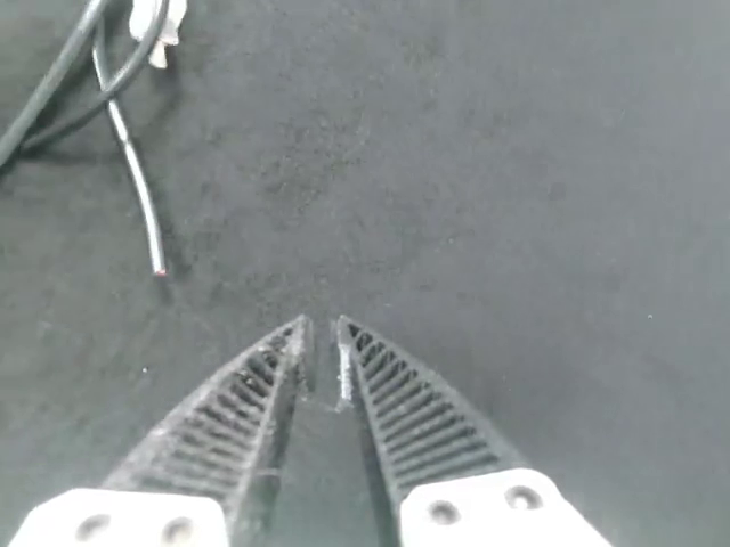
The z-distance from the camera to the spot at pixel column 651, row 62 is 28.0 cm.
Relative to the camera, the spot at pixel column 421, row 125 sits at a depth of 22.7 cm.
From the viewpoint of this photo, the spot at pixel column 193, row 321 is 18.4 cm away.
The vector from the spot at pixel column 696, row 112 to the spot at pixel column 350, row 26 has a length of 19.9 cm.
